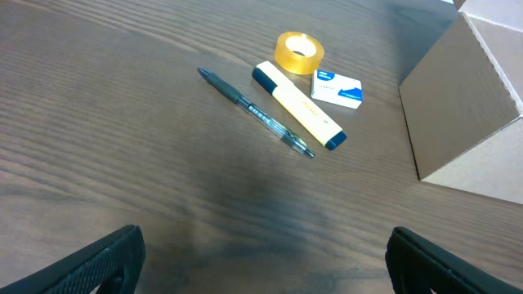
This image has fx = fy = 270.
What's the offset between my fingertips and the black pen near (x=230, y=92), per axis of my own frame (cm)? Answer: 3.2 cm left, 0.7 cm up and 18.1 cm forward.
How deep is the yellow highlighter relative to the fingertips, in the gripper's pointing direction (cm)? Answer: 17.4 cm more.
In this picture, the yellow highlighter is left of the gripper or right? Answer: My answer: right.
